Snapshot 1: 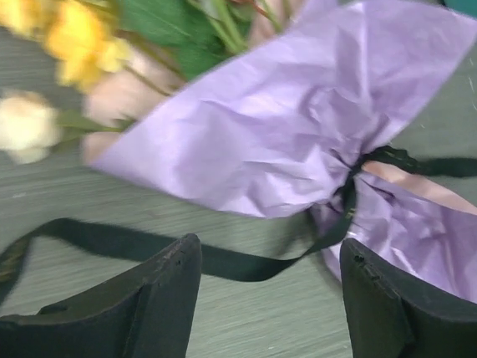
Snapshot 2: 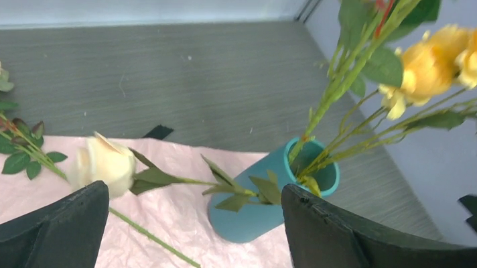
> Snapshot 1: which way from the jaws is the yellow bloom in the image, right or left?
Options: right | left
left
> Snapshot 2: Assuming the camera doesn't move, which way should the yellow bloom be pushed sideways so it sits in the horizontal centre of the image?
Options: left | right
left
